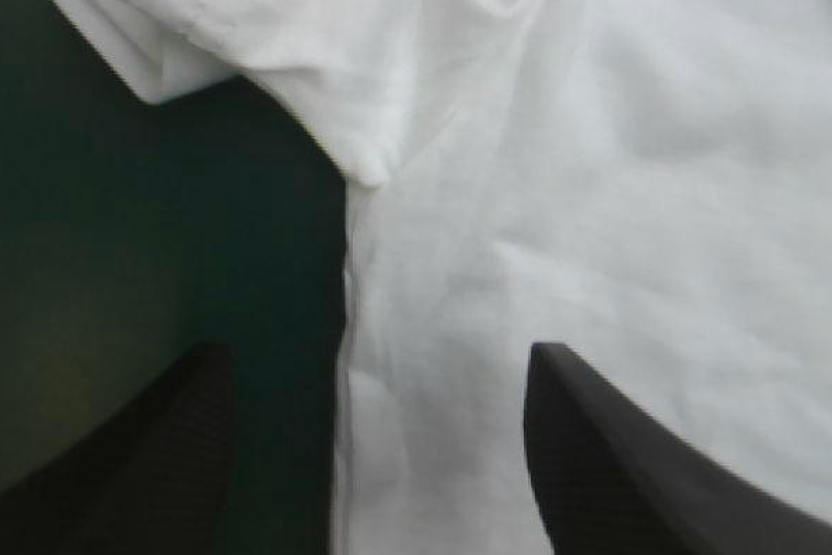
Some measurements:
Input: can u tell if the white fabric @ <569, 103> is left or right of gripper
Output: Right.
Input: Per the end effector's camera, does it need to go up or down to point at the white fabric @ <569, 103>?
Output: Up.
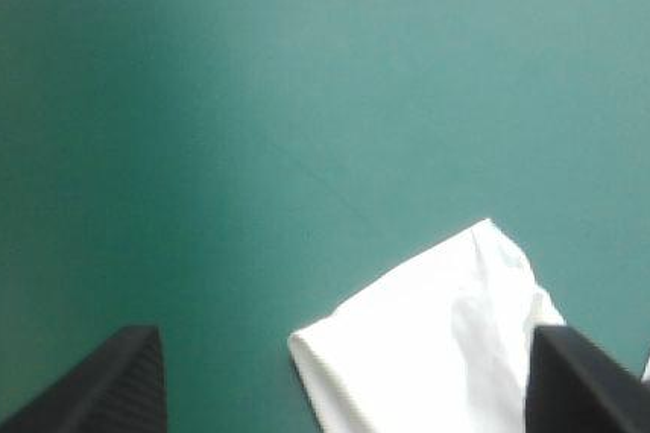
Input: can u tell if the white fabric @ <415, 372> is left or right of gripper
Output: Right.
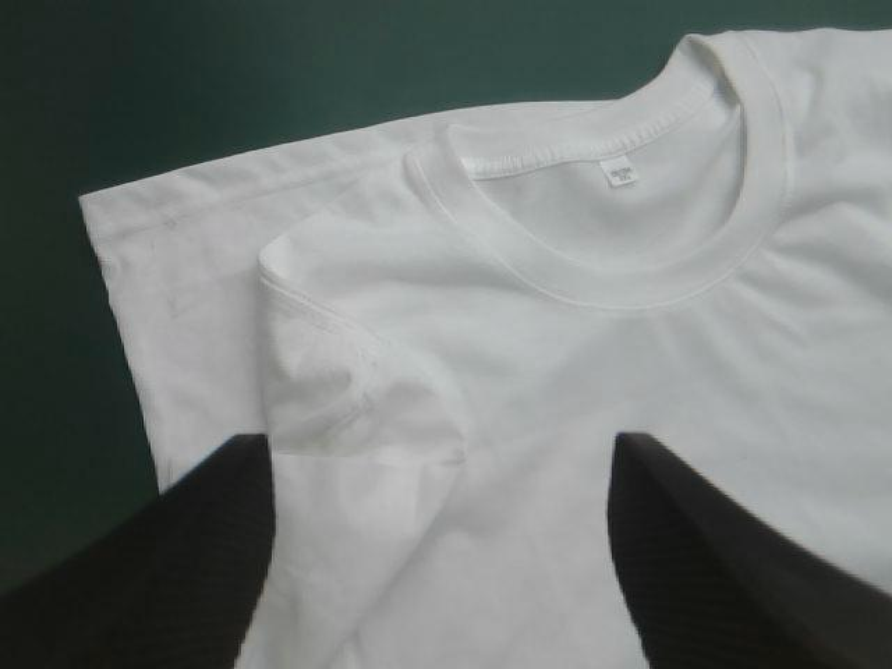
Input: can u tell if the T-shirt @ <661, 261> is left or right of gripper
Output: Right.
